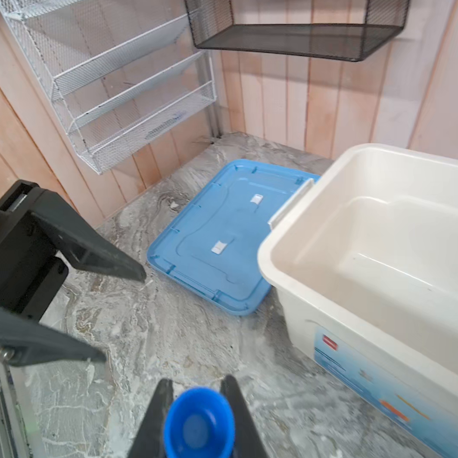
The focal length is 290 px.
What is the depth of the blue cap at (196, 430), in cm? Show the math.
Physical size ≈ 1.6 cm
Edge pixels: (164, 427), (234, 435)
Apparent size = √((234 - 164)² + (435 - 427)²) = 70 px
Distance from the camera = focal length · physical size / apparent size = 290 · 1.6 / 70 = 6.6 cm
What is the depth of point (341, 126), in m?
0.581
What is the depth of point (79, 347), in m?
0.151
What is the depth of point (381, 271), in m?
0.427
